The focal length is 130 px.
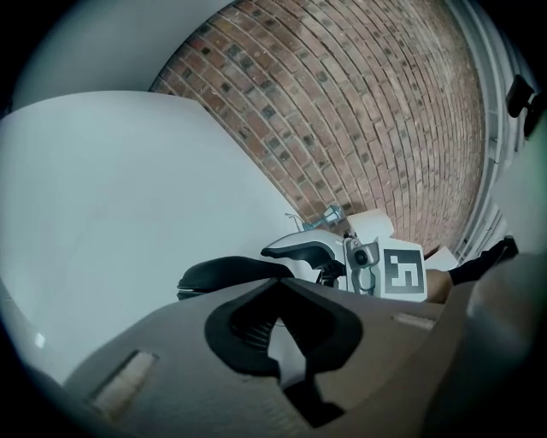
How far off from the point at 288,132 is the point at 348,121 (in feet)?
0.79

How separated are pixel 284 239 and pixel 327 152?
46.7cm

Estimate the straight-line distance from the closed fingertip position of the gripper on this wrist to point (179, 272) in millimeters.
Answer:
116

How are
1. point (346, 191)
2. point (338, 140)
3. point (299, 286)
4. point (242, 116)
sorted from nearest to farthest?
point (299, 286)
point (242, 116)
point (338, 140)
point (346, 191)

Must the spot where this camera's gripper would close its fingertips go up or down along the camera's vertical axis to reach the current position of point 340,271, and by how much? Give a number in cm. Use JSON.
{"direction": "down", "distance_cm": 2.2}

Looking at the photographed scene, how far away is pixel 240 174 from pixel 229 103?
30.2cm

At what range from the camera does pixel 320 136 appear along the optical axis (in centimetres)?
44.0

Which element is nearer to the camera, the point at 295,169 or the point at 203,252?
the point at 203,252

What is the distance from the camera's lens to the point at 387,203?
0.59 m

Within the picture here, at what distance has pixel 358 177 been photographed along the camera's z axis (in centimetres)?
52.6

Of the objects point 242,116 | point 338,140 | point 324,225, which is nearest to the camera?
point 242,116

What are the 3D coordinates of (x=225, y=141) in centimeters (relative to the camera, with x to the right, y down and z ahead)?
(-17.0, -24.7, 38.5)

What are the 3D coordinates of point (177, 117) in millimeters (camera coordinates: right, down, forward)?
(-241, -239, 225)

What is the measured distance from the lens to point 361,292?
121mm

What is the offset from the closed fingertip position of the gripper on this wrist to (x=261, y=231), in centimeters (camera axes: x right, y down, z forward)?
(-4.3, -1.4, 19.2)

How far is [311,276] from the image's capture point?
40.9 cm

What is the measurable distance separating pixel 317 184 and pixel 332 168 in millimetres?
98

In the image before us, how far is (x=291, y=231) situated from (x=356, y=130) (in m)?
0.48

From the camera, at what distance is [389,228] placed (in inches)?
18.38

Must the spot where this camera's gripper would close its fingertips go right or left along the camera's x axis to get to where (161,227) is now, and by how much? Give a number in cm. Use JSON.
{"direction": "left", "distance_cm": 14.3}

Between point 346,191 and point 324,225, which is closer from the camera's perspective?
point 346,191

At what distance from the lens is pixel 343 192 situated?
0.57 m

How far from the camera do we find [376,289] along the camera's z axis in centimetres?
11.1

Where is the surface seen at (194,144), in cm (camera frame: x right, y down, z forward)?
(-18.5, -16.1, 24.3)

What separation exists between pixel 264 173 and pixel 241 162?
5.69 inches

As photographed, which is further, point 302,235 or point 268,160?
point 268,160

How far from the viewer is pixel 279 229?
385 millimetres
